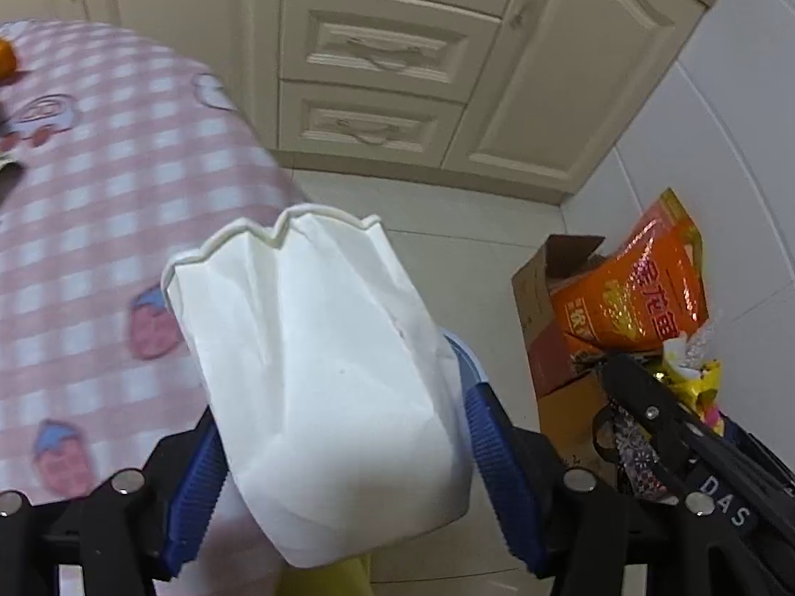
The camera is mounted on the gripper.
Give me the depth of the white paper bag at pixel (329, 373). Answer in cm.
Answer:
The white paper bag at pixel (329, 373) sits about 10.0 cm away.
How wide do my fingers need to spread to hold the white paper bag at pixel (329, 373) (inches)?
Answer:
2.3 in, roughly.
